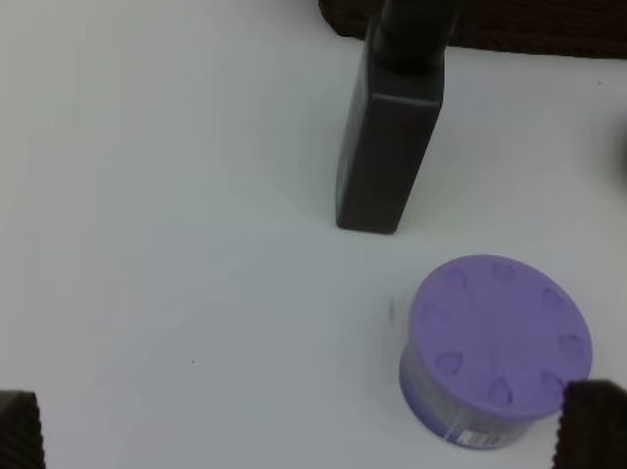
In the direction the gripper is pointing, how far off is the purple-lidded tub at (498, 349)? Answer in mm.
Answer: 193 millimeters or so.
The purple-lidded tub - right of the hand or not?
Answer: Yes.
